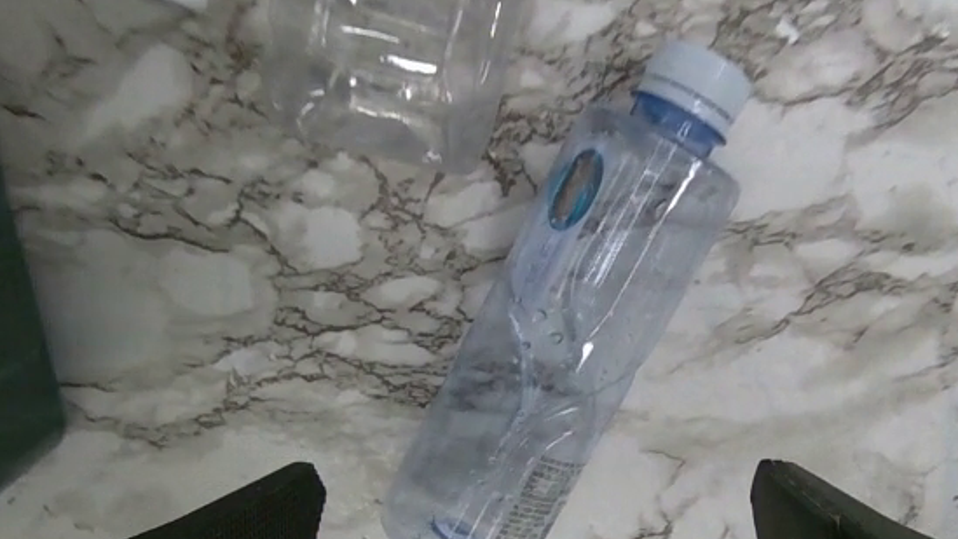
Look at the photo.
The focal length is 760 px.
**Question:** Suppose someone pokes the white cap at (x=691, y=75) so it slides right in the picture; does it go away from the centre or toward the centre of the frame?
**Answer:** away from the centre

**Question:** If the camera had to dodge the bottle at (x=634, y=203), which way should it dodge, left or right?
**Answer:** left

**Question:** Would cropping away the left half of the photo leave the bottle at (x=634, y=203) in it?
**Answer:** yes

